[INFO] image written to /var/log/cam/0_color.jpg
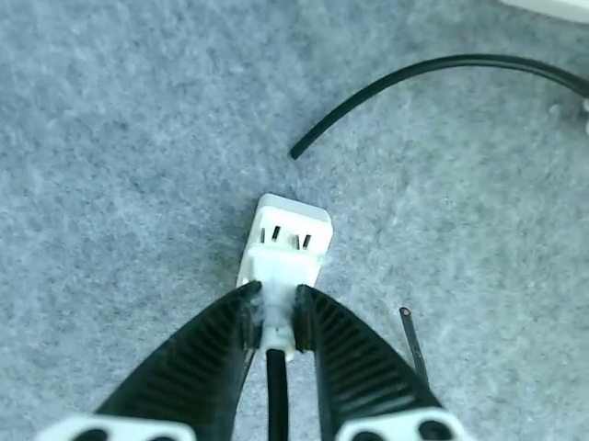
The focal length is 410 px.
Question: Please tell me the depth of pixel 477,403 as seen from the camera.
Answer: 210 mm.

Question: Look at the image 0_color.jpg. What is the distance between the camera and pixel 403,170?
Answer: 172 mm.

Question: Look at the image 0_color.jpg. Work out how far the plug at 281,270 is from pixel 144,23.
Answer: 101 mm.

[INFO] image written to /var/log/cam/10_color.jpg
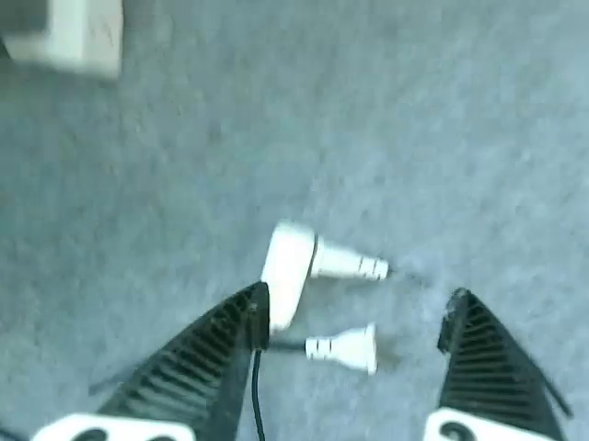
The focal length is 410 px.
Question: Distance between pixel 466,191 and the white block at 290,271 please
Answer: 100 mm.

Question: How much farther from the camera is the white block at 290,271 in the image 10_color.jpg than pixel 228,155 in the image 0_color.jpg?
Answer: 55 mm.

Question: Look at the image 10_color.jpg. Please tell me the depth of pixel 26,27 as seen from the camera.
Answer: 233 mm.

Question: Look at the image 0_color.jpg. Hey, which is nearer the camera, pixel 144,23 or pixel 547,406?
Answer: Pixel 144,23.

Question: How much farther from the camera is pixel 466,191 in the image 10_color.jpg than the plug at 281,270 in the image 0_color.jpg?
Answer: 77 mm.

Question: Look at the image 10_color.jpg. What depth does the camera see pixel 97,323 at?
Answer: 255 mm.

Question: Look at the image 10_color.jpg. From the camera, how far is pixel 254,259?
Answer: 233 mm.

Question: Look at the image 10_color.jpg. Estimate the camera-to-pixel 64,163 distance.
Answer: 242 mm.

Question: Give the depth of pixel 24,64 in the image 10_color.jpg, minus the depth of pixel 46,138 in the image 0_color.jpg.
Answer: 80 mm.

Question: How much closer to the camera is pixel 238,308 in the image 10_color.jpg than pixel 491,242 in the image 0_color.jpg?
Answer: 68 mm.

